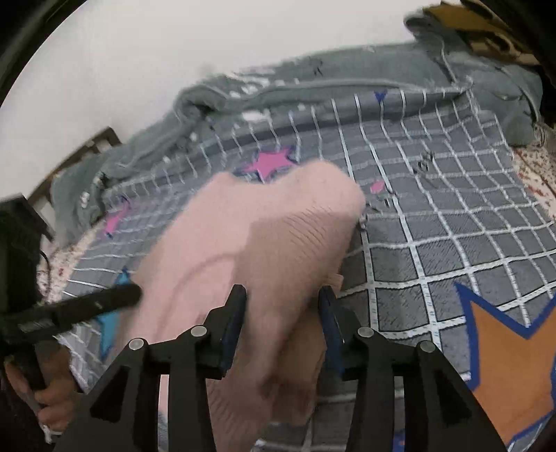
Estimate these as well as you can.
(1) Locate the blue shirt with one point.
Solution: can't see any blue shirt
(2) Locate the sheet with one point.
Solution: (434,225)
